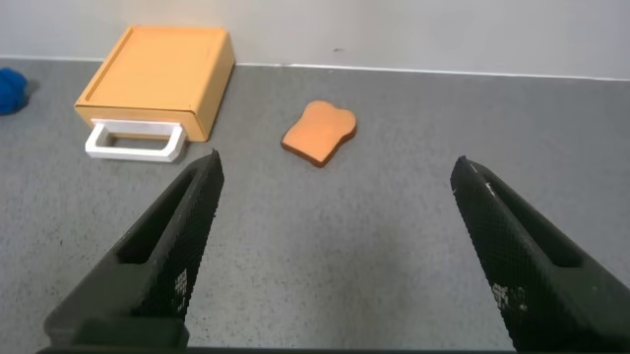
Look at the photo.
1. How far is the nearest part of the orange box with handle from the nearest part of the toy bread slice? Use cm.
12.1 centimeters
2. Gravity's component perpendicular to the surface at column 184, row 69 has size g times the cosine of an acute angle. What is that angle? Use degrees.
1°
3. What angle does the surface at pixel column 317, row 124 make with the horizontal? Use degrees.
1°
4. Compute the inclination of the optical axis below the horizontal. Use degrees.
57°
